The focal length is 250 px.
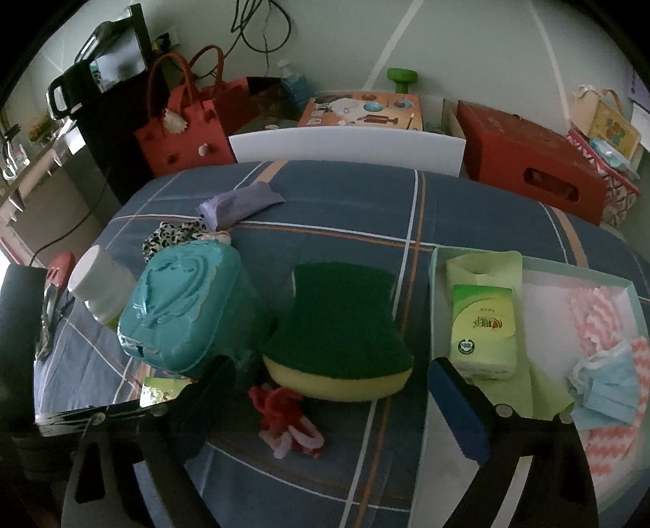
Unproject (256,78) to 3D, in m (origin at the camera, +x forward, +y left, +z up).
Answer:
(0.390, 0.159, 0.457)

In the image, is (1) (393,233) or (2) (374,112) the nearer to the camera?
(1) (393,233)

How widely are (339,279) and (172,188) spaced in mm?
392

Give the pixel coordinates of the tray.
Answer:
(434, 292)

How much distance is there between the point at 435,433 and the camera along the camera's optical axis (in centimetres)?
13.0

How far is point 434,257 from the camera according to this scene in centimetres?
17.3

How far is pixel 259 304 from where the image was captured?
16.3 cm

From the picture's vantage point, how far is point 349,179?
297 millimetres

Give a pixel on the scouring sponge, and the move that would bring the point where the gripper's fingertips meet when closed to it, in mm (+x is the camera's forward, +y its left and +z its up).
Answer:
(341, 328), offset (8, -6, 13)

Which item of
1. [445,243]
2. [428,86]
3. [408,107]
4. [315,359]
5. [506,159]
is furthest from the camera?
[428,86]

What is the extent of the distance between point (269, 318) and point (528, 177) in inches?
18.43

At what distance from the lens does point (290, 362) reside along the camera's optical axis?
0.124 metres

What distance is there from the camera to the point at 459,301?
0.511ft

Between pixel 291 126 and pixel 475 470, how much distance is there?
552mm

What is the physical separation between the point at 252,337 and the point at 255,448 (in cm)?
7.9

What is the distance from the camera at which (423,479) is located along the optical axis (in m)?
0.114

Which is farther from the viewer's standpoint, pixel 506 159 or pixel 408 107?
pixel 408 107

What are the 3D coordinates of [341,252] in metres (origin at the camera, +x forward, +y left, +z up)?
(0.226, -0.011, 0.031)

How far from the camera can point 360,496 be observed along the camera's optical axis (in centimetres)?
11.5
